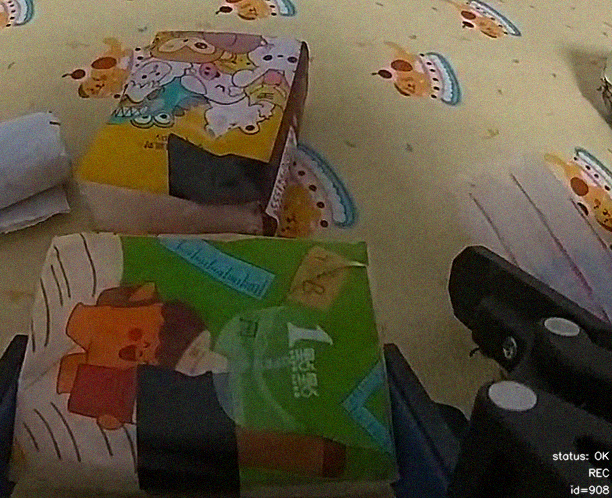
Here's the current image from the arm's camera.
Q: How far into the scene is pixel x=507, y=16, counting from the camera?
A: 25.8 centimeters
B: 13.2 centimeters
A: A
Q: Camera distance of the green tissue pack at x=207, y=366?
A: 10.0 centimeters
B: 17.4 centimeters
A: A
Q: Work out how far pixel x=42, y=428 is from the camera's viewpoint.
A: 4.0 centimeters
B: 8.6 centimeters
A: B
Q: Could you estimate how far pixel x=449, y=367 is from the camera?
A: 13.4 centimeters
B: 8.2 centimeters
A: A
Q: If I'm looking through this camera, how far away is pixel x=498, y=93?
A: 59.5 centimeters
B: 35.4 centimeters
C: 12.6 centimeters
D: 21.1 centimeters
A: D
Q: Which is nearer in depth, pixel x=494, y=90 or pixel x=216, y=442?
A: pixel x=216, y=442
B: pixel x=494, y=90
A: A
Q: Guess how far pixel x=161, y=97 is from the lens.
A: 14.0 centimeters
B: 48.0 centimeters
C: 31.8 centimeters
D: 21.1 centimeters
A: A
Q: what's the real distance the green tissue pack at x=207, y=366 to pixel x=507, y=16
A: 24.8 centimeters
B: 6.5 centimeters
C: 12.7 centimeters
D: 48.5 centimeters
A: A
